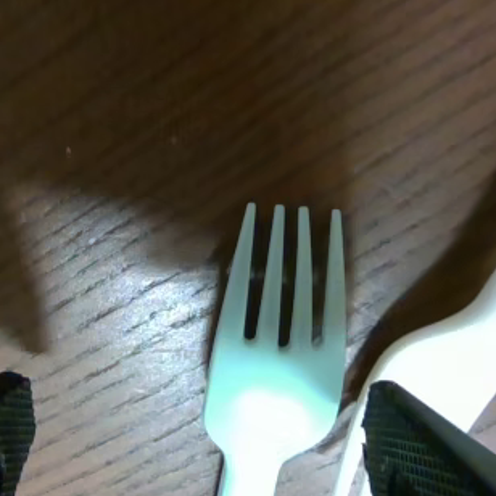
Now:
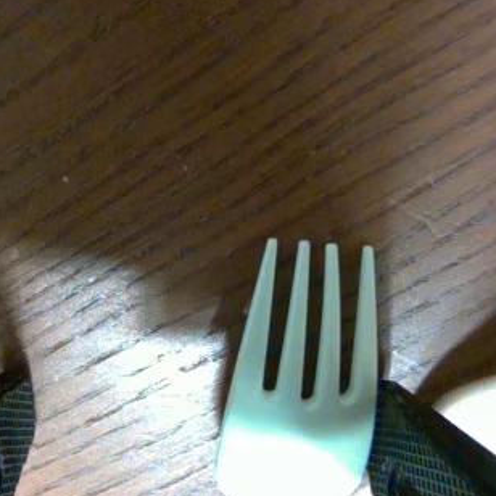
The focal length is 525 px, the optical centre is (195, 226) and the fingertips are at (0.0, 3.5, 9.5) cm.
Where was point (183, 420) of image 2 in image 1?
[174, 375]
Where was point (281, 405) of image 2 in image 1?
[260, 357]
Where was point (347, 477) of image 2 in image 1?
[320, 427]
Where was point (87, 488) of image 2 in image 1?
[87, 442]
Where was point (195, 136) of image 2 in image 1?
[183, 112]
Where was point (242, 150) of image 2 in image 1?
[224, 125]
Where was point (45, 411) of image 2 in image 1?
[50, 367]
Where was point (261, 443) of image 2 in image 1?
[244, 397]
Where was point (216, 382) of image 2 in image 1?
[202, 338]
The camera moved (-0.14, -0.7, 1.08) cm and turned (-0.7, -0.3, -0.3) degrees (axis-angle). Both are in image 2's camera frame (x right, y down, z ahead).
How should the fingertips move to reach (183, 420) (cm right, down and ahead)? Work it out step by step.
In image 1: (174, 375)
Lens distortion: small
Corrected for the turn = (174, 375) rotated by (0.7, 0.3, 0.3) degrees = (176, 368)
Shift in y = 368 - 420 = -52 px
Pixels from centre = 368 - 226 = 142 px
Depth = (focal length * move down - pixels from centre * move ahead) / shift = (525 * (-0.7) - 142 * 1.08) / (-52) = (-367.5 - 153.36) / (-52) = -520.86 / (-52) = 10.0 cm
Right of the camera = (x - centre x) * depth / focal length = (183 - 195) * 10.0 / 525 = -0.2 cm
Down from the camera = (y - centre y) * depth / focal length = (420 - 226) * 10.0 / 525 = 3.7 cm
From the fingertips = (right, down, depth) - fingertips = (-0.2, 3.7, 10.0) - (0.0, 3.5, 9.5) = (-0.2, 0.2, 0.5) cm
Between the fingers? yes
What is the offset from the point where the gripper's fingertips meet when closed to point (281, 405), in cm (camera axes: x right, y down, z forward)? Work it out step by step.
In image 1: (260, 357)
Lens distortion: small
Corrected for the turn = (260, 357) rotated by (0.7, 0.3, 0.3) degrees = (262, 351)
Shift in y = 351 - 405 = -54 px
Pixels from centre = 351 - 226 = 125 px
Depth = (focal length * move down - pixels from centre * move ahead) / shift = (525 * (-0.7) - 125 * 1.08) / (-54) = (-367.5 - 135) / (-54) = -502.5 / (-54) = 9.3 cm
Right of the camera = (x - centre x) * depth / focal length = (281 - 195) * 9.3 / 525 = 1.5 cm
Down from the camera = (y - centre y) * depth / focal length = (405 - 226) * 9.3 / 525 = 3.2 cm
From the fingertips = (right, down, depth) - fingertips = (1.5, 3.2, 9.3) - (0.0, 3.5, 9.5) = (1.5, -0.3, -0.2) cm
Between the fingers? yes
